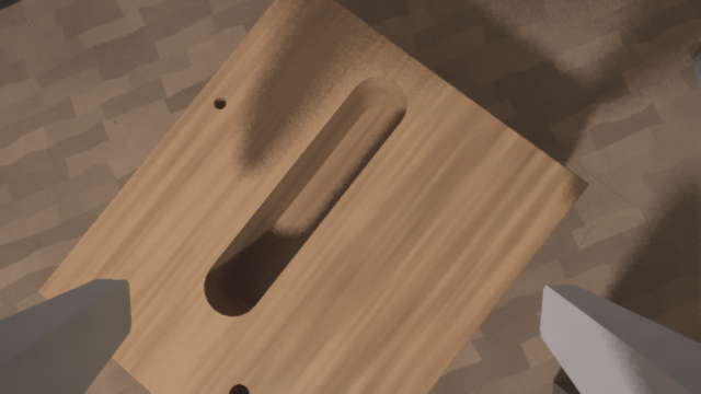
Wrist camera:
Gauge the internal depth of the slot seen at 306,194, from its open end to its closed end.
~3cm
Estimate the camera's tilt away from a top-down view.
~8 deg
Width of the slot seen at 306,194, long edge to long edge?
~2cm
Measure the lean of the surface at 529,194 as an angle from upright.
~90 deg
